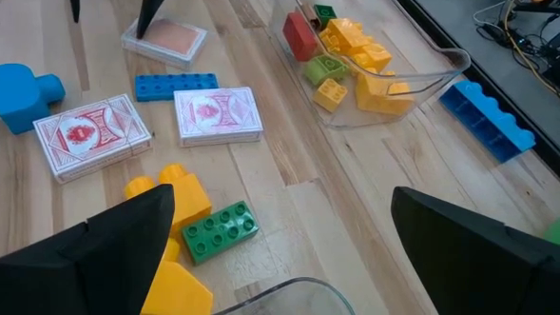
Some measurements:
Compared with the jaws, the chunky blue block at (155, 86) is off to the left.
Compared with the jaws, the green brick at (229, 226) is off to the left.
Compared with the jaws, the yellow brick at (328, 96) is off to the right.
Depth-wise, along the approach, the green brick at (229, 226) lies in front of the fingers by 14.3 cm.
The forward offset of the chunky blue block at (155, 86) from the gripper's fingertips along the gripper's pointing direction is 26.6 cm.
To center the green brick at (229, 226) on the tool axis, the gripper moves 3.5 cm to the left and 11.3 cm down.
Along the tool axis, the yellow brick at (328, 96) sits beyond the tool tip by 28.6 cm.
